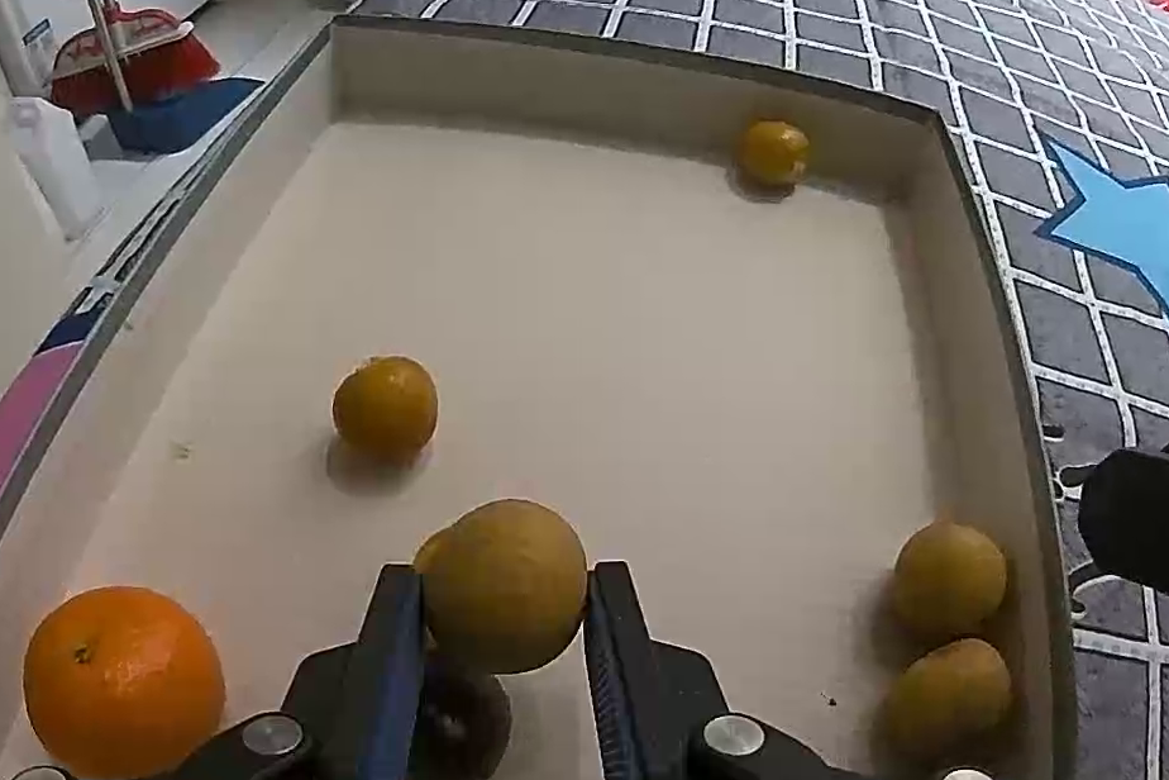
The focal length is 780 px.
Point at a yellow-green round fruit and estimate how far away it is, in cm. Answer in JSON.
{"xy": [507, 574], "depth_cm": 10.7}
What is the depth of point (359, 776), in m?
0.07
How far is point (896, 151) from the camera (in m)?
0.23
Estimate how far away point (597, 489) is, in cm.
17.1
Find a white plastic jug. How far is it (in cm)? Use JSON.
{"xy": [43, 128], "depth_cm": 92.1}
